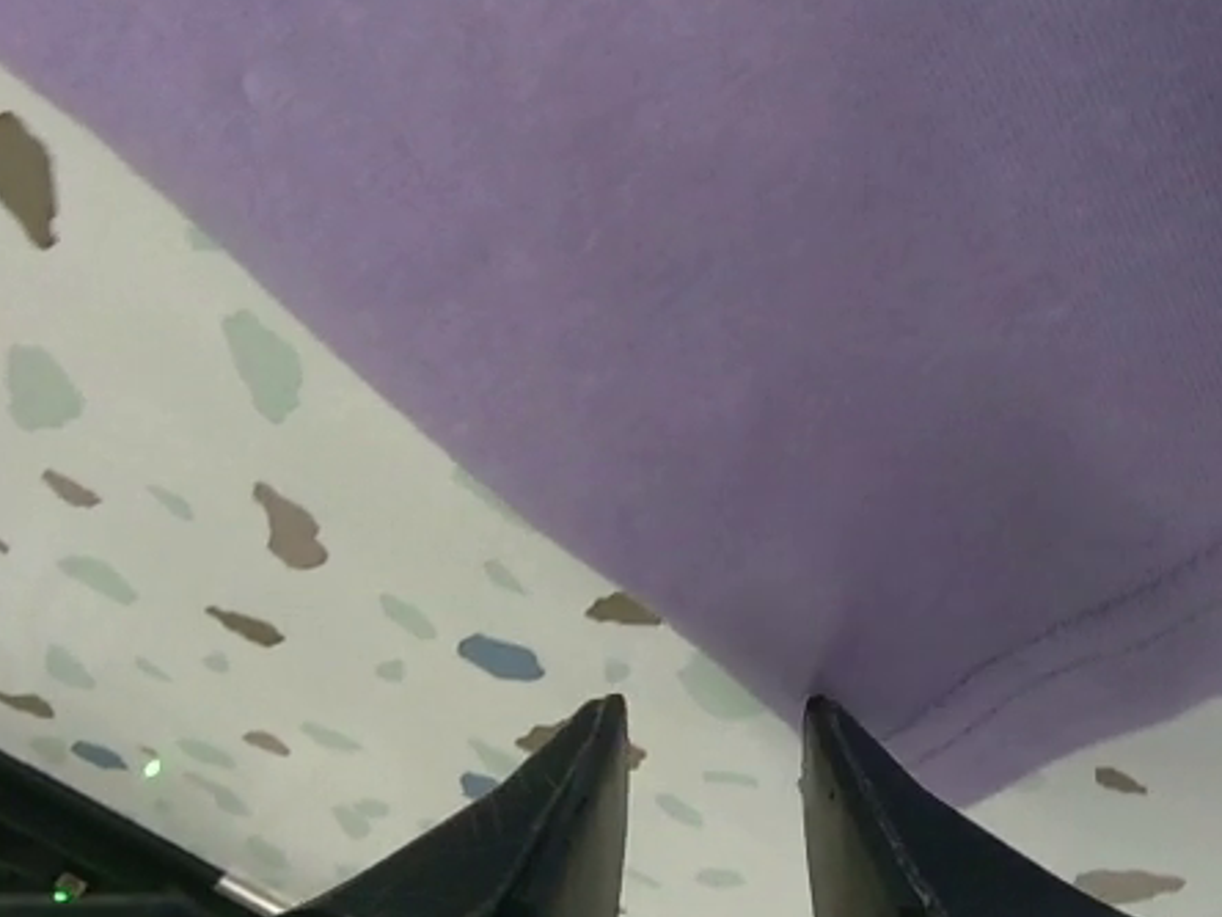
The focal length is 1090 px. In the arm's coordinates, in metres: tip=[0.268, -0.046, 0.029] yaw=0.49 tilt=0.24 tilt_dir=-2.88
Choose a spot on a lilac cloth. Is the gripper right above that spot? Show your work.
Lilac cloth: at (1033, 318)
Where the gripper would land: (738, 629)
Gap right in the image ≈ 0.031 m
Gap up in the image ≈ 0.058 m
Image right, in the arm's axes = (cos(yaw), sin(yaw)) = (cos(0.49), sin(0.49)) = (0.882, 0.471)
Image up, in the arm's axes = (-sin(yaw), cos(yaw)) = (-0.471, 0.882)
Move = gap right × image right + gap up × image up = 0.031 × (0.882, 0.471) + 0.058 × (-0.471, 0.882) = (0.000, 0.066) m
Goal = tip + move = (0.268, -0.046) + (0.000, 0.066) = (0.268, 0.020) m
Distance to move = √(0.000² + 0.066²) = 0.066 m
Lined up (within 0.02 m)? 0.066 ≥ 0.02, so no
